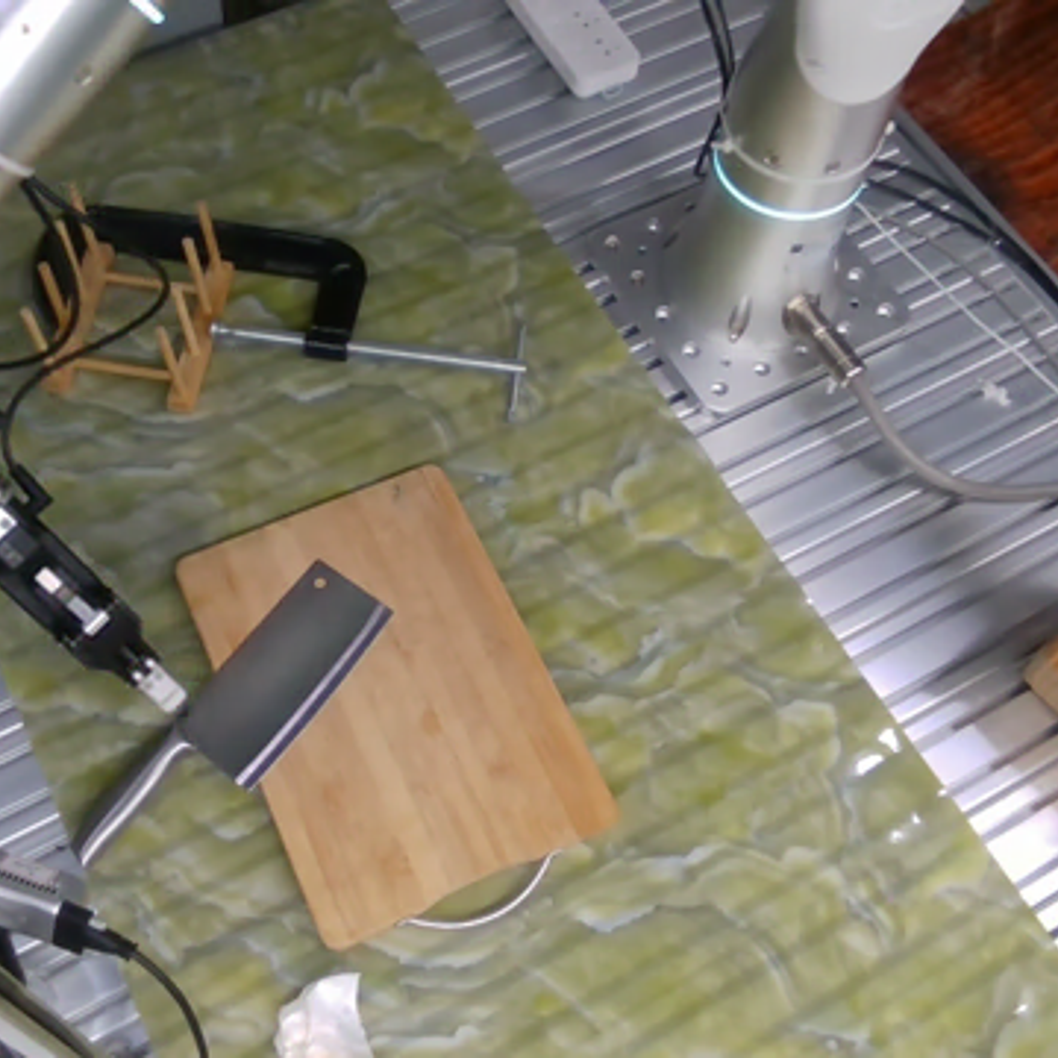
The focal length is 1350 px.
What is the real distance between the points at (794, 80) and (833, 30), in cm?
6.3
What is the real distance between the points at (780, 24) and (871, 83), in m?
0.077
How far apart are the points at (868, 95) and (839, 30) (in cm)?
8.0
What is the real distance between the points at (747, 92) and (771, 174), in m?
0.067
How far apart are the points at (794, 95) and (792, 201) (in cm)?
10.5
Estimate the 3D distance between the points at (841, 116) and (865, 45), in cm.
7.0
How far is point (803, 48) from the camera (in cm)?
93.4
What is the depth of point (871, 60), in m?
0.935
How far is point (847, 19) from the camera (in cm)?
89.6
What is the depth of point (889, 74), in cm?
95.7
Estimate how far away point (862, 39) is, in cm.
91.5
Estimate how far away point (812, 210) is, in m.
1.074
